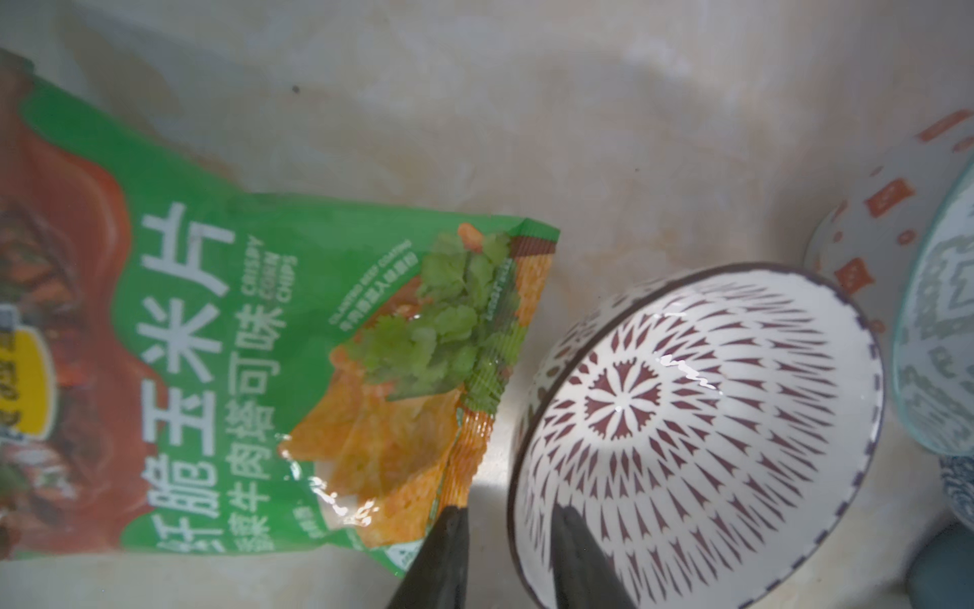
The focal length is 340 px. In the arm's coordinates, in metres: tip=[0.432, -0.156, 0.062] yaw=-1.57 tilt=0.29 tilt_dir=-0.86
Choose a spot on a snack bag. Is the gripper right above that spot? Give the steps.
Snack bag: pixel (258, 356)
Where the gripper would land: (497, 513)
Error right in the image ≈ -0.054 m
Error up in the image ≈ 0.046 m
Image right, in the arm's axes = (cos(yaw), sin(yaw)) = (cos(-1.57), sin(-1.57)) = (0.001, -1.000)
Image up, in the arm's axes = (-sin(yaw), cos(yaw)) = (1.000, 0.001)
Move = error right × image right + error up × image up = -0.054 × (0.001, -1.000) + 0.046 × (1.000, 0.001) = (0.046, 0.054) m
New position = tip + move = (0.432, -0.156) + (0.046, 0.054) = (0.478, -0.102) m
Distance to move = √(0.046² + 0.054²) = 0.071 m
Lined up (within 0.02 m)? 0.071 ≥ 0.02, so no
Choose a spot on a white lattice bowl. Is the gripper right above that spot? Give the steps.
White lattice bowl: pixel (698, 426)
Where the gripper would land: (497, 513)
Error right in the image ≈ 0.085 m
Error up in the image ≈ 0.000 m
Image right, in the arm's axes = (cos(yaw), sin(yaw)) = (cos(-1.57), sin(-1.57)) = (0.001, -1.000)
Image up, in the arm's axes = (-sin(yaw), cos(yaw)) = (1.000, 0.001)
Move = error right × image right + error up × image up = 0.085 × (0.001, -1.000) + 0.000 × (1.000, 0.001) = (0.000, -0.085) m
New position = tip + move = (0.432, -0.156) + (0.000, -0.085) = (0.432, -0.241) m
Distance to move = √(0.000² + (-0.085)²) = 0.085 m
Lined up (within 0.02 m)? 0.085 ≥ 0.02, so no
